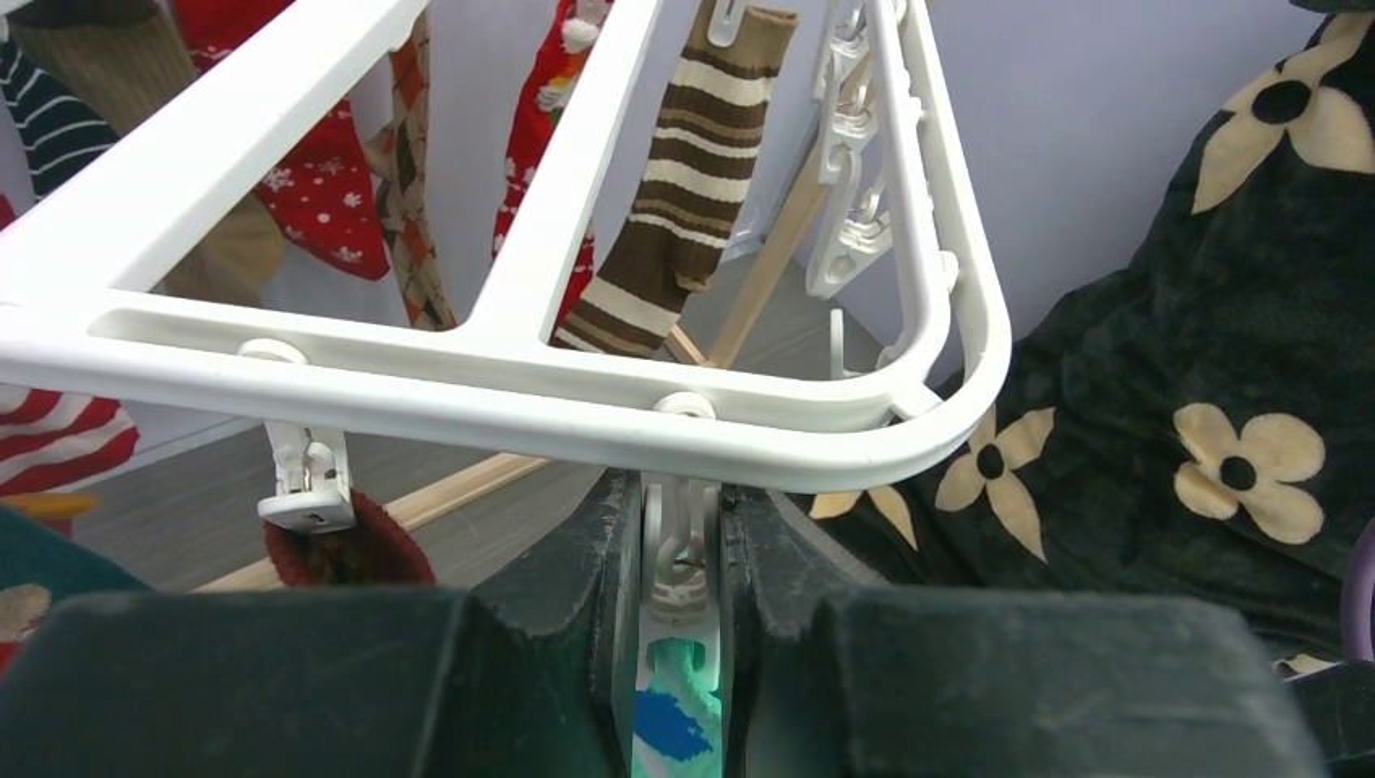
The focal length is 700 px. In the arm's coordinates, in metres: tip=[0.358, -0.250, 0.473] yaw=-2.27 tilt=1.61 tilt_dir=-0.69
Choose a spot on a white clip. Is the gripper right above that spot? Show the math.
White clip: at (675, 587)
Where the gripper would land: (675, 477)
Gap right in the picture ≈ -0.001 m
Gap up in the picture ≈ -0.027 m
Picture right, in the arm's axes = (cos(yaw), sin(yaw)) = (cos(-2.27), sin(-2.27)) = (-0.644, -0.765)
Picture up, in the arm's axes = (-sin(yaw), cos(yaw)) = (0.765, -0.644)
Move = gap right * picture right + gap up * picture up = -0.001 * (-0.644, -0.765) + (-0.027) * (0.765, -0.644) = (-0.020, 0.018) m
Target = tip + move = (0.358, -0.250) + (-0.020, 0.018) = (0.338, -0.232) m
Distance to move = sqrt((-0.020)^2 + 0.018^2) = 0.027 m
Lined up (within 0.02 m)? 0.027 >= 0.02, so no
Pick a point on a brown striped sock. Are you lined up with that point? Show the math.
Brown striped sock: at (681, 195)
Where the gripper would land: (675, 477)
Gap right in the picture ≈ 0.029 m
Gap up in the picture ≈ 0.299 m
Picture right, in the arm's axes = (cos(yaw), sin(yaw)) = (cos(-2.27), sin(-2.27)) = (-0.644, -0.765)
Picture up, in the arm's axes = (-sin(yaw), cos(yaw)) = (0.765, -0.644)
Move = gap right * picture right + gap up * picture up = 0.029 * (-0.644, -0.765) + 0.299 * (0.765, -0.644) = (0.210, -0.215) m
Target = tip + move = (0.358, -0.250) + (0.210, -0.215) = (0.568, -0.465) m
Distance to move = sqrt(0.210^2 + (-0.215)^2) = 0.301 m
Lined up (within 0.02 m)? 0.301 >= 0.02, so no
